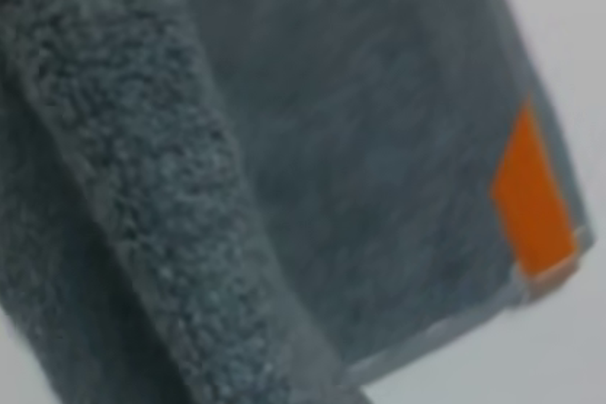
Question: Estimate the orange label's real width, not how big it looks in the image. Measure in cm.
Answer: 1.9 cm wide.

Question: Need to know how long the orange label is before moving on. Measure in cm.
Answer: It's about 4.2 cm long.

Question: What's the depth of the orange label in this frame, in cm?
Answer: It's roughly 26.2 cm from the lens.

